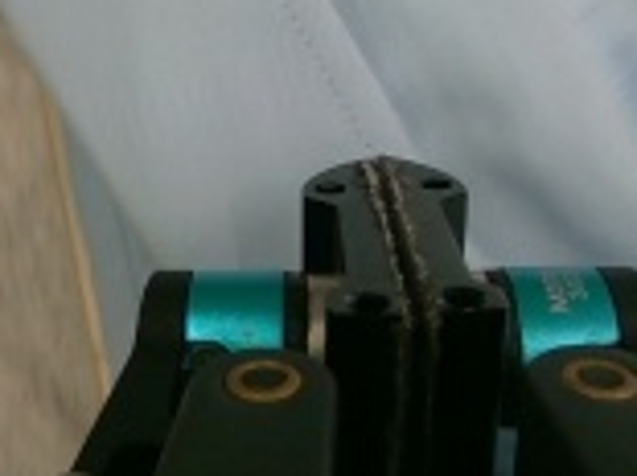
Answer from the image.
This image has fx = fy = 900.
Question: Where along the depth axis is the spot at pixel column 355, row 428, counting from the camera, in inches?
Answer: Roughly 3.3 inches.

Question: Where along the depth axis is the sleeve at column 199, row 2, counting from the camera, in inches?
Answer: Roughly 6.5 inches.

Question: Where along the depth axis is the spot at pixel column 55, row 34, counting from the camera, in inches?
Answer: Roughly 6.5 inches.

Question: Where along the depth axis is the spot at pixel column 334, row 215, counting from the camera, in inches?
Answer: Roughly 4.1 inches.

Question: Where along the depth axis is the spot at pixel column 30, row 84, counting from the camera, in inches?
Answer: Roughly 9.4 inches.

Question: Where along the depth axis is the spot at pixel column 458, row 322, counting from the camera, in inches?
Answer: Roughly 3.2 inches.

